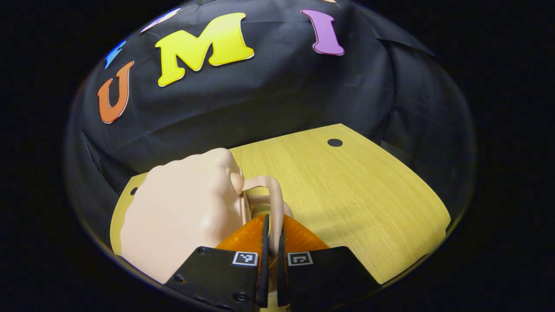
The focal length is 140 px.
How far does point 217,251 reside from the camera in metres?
0.060

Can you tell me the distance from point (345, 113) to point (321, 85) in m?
0.178

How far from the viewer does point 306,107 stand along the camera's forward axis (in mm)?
455

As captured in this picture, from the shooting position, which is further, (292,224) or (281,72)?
(281,72)

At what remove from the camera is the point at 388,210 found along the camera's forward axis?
0.195 metres

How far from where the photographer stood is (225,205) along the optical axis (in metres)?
0.122

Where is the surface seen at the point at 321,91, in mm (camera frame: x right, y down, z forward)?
(165, -276, 429)

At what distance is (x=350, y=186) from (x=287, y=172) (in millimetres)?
156

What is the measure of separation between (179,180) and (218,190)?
2.47 inches

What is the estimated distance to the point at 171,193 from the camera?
124mm

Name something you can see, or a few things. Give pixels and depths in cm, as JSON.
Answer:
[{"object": "wooden table", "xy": [355, 190], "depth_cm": 25.8}, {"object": "pale pink suitcase", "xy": [182, 208], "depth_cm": 10.9}]

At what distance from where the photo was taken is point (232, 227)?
0.369 ft

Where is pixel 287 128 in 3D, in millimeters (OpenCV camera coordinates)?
(40, -123, 490)

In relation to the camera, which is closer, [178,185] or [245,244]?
[245,244]

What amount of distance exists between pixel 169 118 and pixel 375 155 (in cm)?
67.2

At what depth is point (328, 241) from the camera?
0.182 metres

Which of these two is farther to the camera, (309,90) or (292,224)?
(309,90)

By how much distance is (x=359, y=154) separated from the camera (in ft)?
1.167
